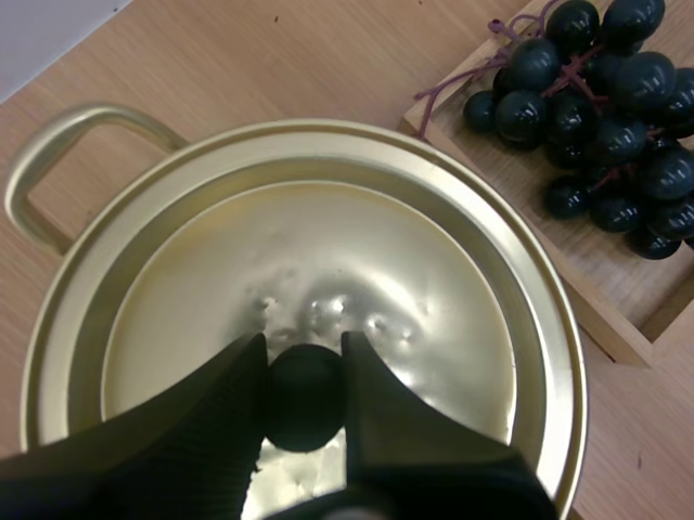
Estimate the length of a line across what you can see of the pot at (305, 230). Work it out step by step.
Actual span ≈ 16.2 cm
Opposite edges: (60, 269), (577, 335)
Span in the image = √((577 - 60)² + (335 - 269)²) = 521 px
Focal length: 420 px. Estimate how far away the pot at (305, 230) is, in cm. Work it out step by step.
Depth = focal length × actual span / span in the image = 420 × 16.2 / 521 = 13.1 cm
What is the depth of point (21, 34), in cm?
19.5
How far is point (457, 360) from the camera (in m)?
0.136
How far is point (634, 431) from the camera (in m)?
0.205
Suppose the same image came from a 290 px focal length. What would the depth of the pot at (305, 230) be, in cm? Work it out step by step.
Depth = focal length × actual span / span in the image = 290 × 16.2 / 521 = 9.0 cm
